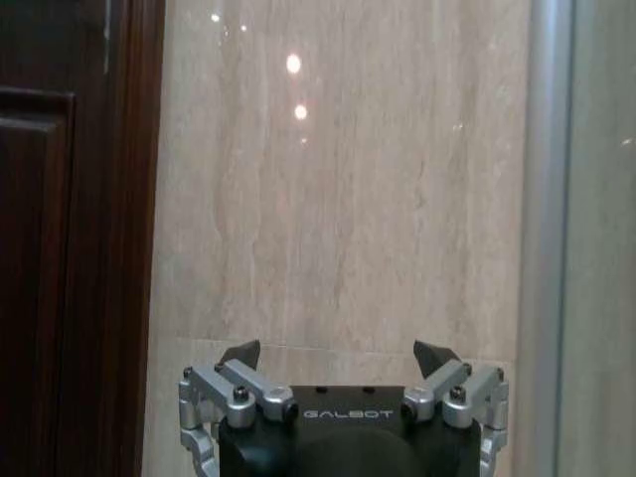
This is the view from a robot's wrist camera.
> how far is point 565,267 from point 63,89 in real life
~78.6 centimeters
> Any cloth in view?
no
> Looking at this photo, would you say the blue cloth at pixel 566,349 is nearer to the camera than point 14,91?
I can't spot any blue cloth.
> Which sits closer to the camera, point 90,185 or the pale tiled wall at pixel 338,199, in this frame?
The pale tiled wall at pixel 338,199 is closer.
